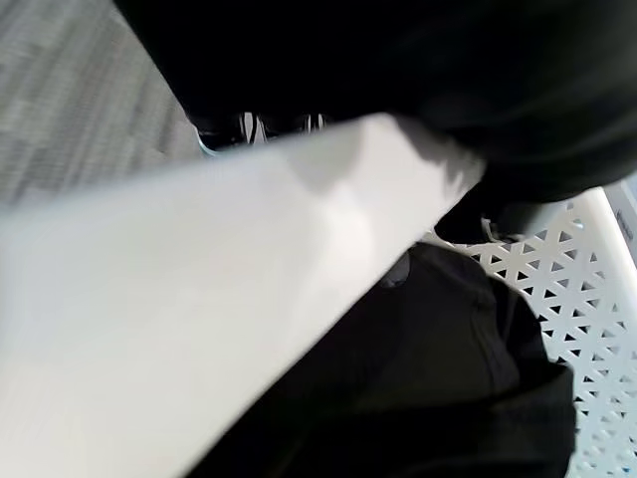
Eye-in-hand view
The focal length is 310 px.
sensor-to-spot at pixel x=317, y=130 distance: 5.2 centimetres
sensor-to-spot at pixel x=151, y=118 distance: 75.4 centimetres
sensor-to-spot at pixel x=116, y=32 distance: 74.9 centimetres
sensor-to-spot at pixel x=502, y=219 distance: 7.6 centimetres
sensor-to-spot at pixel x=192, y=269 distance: 4.2 centimetres
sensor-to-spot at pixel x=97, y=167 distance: 63.4 centimetres
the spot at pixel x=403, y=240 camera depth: 6.3 centimetres
